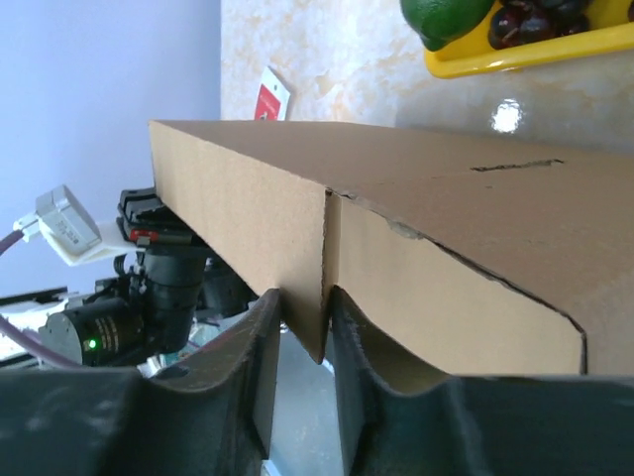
Distance from the fingertips to the yellow fruit tray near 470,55: 247 millimeters.
With the gripper as reference, the cardboard near 482,250 sits to the right.
The cardboard near 482,250 appears at a camera distance of 99 millimeters.
